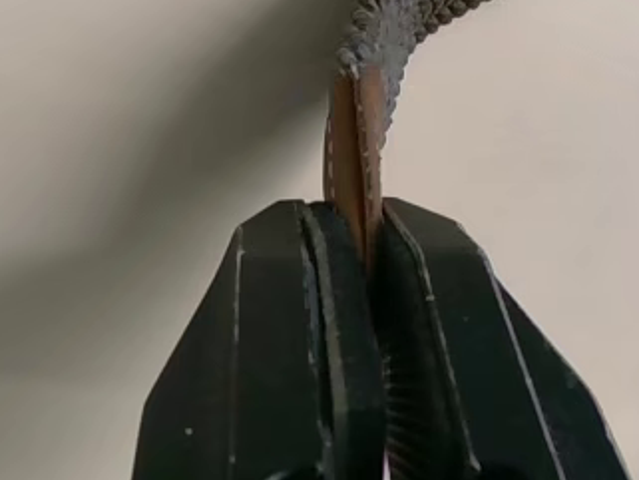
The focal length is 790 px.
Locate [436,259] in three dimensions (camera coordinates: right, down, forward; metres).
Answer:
(0.011, 0.002, 0.075)

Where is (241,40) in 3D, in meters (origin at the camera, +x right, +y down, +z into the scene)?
(-0.013, -0.032, 0.126)

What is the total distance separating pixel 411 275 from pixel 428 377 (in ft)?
0.038

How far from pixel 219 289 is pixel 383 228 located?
0.069ft

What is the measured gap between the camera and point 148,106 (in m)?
0.118

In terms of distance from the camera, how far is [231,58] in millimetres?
126

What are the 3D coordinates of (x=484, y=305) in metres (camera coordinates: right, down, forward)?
(0.015, 0.006, 0.070)

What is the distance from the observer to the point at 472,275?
0.241 feet

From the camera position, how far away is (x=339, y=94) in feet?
0.290

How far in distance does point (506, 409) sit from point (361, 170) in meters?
0.033

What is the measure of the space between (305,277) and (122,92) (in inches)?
2.27

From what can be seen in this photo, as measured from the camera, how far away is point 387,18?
10.7cm

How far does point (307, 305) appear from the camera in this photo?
0.068 metres

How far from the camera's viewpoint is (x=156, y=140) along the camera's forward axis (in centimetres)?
12.0

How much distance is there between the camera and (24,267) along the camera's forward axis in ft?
0.362

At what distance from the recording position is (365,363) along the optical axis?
6.5 cm
